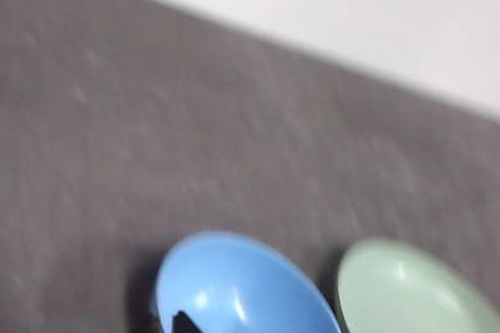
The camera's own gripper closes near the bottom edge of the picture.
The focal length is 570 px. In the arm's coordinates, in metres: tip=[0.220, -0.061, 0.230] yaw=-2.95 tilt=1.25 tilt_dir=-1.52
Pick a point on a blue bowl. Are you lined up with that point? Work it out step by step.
Blue bowl: pixel (250, 299)
Spot straight below the gripper: below the image
Gap right in the image ≈ 0.143 m
Gap up in the image ≈ 0.190 m
Image right, in the arm's axes = (cos(yaw), sin(yaw)) = (cos(-2.95), sin(-2.95)) = (-0.982, -0.190)
Image up, in the arm's axes = (-sin(yaw), cos(yaw)) = (0.190, -0.982)
Move = gap right × image right + gap up × image up = 0.143 × (-0.982, -0.190) + 0.190 × (0.190, -0.982) = (-0.104, -0.214) m
Goal = tip + move = (0.220, -0.061) + (-0.104, -0.214) = (0.116, -0.275) m
Length of the move = √((-0.104)² + (-0.214)²) = 0.238 m
Lined up (within 0.02 m)? 0.238 ≥ 0.02, so no
